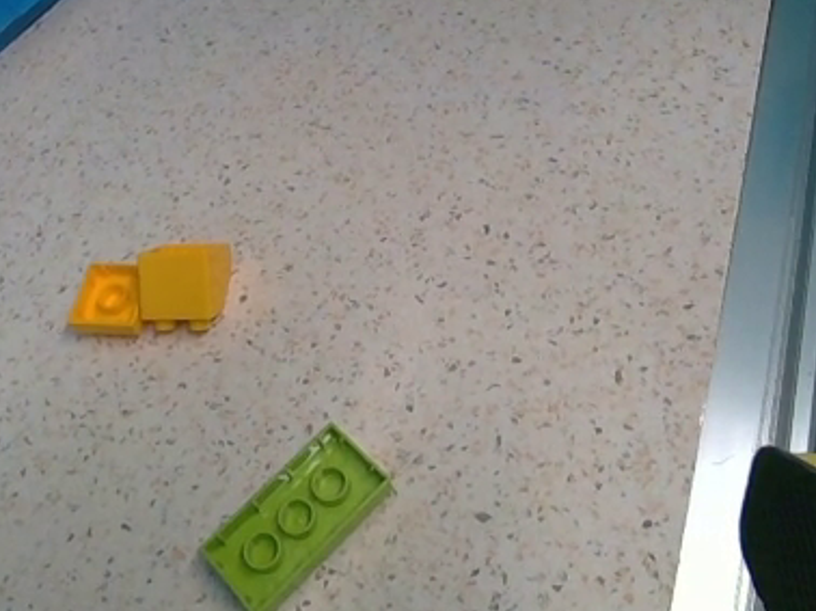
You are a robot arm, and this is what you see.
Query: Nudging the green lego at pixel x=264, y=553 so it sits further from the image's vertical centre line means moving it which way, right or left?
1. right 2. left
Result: 2
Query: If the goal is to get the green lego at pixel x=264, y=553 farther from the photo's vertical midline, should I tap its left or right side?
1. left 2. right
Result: 2
